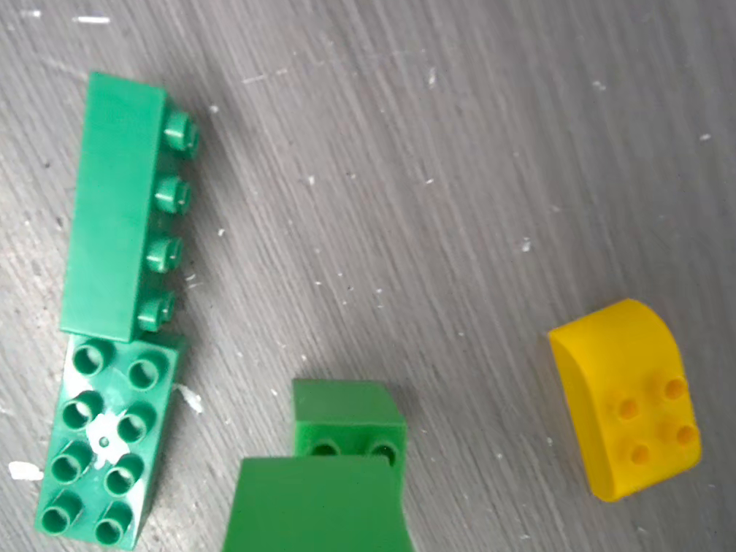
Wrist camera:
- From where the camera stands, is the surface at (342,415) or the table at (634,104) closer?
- The surface at (342,415)
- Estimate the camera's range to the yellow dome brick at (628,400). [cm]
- 16.3 centimetres
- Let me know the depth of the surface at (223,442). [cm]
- 16.3 centimetres
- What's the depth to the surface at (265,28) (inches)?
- 6.1 inches
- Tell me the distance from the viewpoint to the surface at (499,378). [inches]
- 7.0 inches
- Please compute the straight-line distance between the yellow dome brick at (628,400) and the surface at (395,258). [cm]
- 8.6 centimetres
